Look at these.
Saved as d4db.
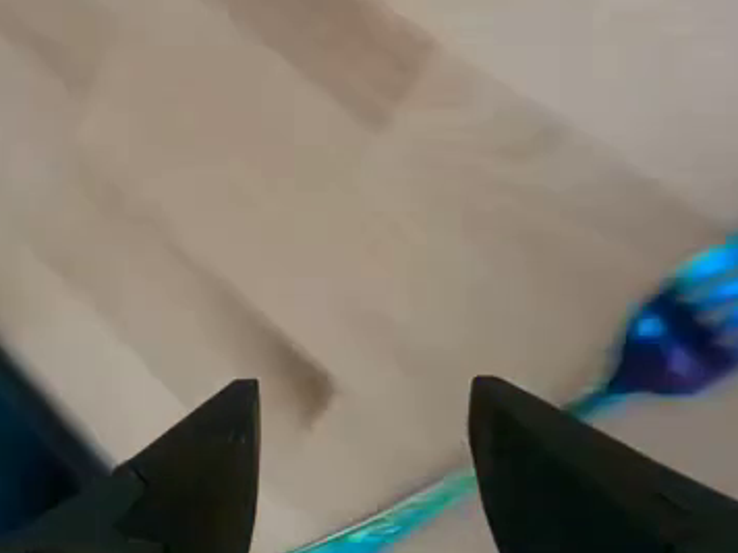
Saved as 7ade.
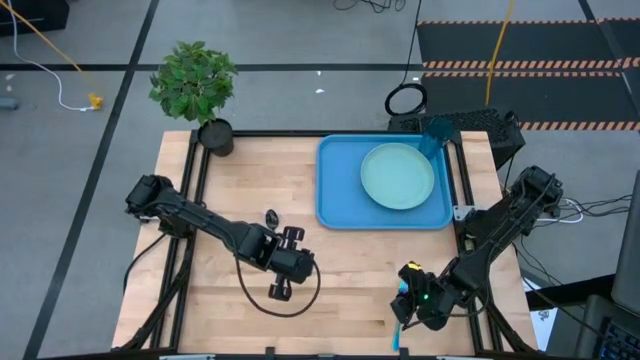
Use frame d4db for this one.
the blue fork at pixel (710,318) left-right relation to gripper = right
